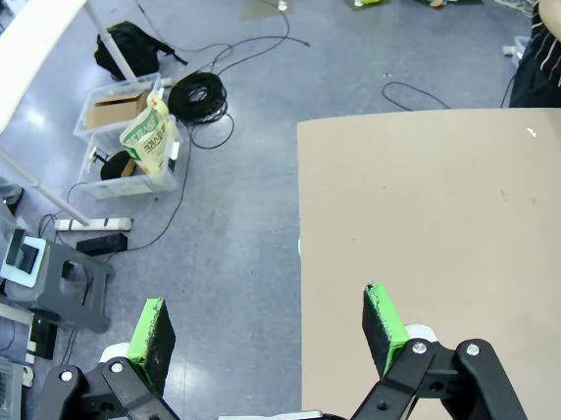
- Between the backpack at 135,48 and the bin at 116,185, how far is it?
[A] 0.89m [B] 1.52m
- [A]
- Who's closer to the camera, the backpack at 135,48 or the point at 547,207?
[A] the backpack at 135,48 [B] the point at 547,207
- [B]
- am i right that the bin at 116,185 is further from camera than the point at 76,313
[A] Yes [B] No
- [A]
